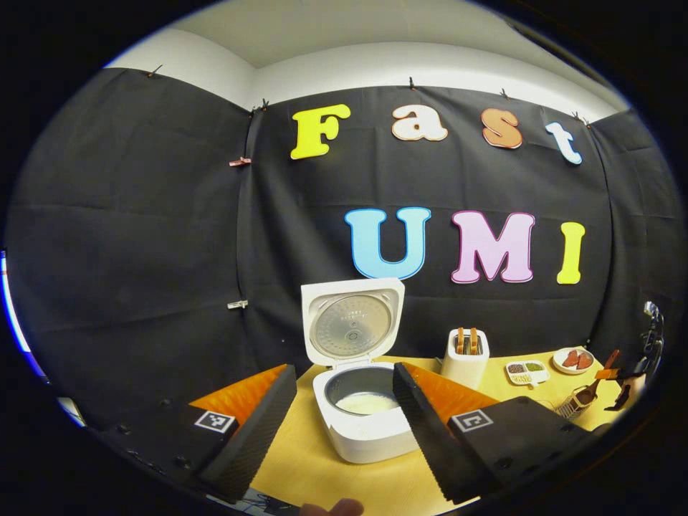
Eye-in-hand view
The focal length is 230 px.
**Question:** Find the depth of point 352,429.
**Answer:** 277 mm.

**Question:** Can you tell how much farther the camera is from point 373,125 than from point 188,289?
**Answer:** 157 mm.

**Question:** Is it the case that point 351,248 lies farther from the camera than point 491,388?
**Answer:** Yes.

